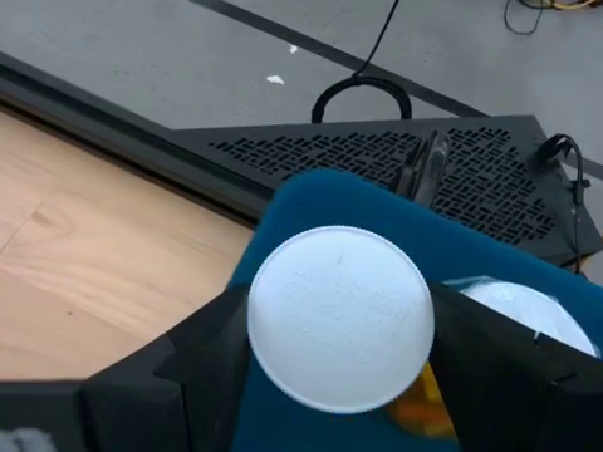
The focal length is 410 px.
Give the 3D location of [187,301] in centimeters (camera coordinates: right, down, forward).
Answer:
(-4.7, 3.1, 16.7)

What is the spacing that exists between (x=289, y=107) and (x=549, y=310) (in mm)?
1304

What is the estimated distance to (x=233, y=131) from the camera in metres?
0.543

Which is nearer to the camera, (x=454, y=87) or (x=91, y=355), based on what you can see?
(x=91, y=355)

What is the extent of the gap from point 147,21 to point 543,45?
158.7 cm

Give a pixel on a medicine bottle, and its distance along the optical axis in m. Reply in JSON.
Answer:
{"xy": [342, 319], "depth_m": 0.097}

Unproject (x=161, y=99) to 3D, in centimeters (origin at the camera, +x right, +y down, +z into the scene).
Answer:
(-44.5, -40.1, 128.0)

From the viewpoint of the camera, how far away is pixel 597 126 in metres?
1.537

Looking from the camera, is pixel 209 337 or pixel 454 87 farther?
pixel 454 87

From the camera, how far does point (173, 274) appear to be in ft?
0.562

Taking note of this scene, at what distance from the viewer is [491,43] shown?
1.670 m

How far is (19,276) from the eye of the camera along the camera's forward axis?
0.161 m

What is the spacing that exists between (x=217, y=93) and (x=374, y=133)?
88.5cm

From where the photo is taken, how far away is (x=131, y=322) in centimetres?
16.0

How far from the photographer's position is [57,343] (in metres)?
0.152

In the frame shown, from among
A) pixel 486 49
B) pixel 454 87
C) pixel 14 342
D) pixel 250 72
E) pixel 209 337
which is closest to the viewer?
pixel 209 337

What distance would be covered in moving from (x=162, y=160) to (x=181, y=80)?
127.8 cm

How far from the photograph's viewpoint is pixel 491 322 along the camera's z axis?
8.0 cm
